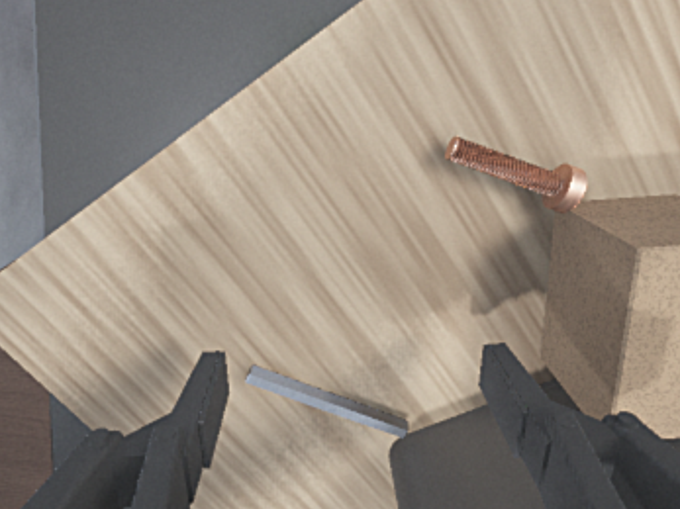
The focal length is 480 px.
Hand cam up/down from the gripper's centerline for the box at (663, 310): up
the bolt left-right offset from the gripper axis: right by 2.5 inches
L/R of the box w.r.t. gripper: right
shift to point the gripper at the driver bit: left by 0.3 inches / down by 1.2 inches
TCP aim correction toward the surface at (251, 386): left by 1.5 inches / down by 1.2 inches
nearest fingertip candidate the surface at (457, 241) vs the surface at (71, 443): the surface at (457, 241)
